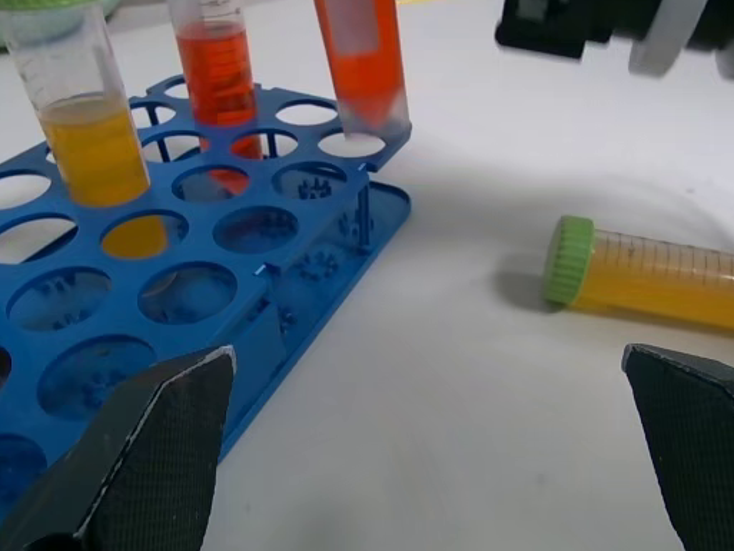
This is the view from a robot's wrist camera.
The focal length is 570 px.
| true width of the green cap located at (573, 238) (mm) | 16 |
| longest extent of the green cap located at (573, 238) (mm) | 33 |
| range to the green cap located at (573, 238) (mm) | 211 |
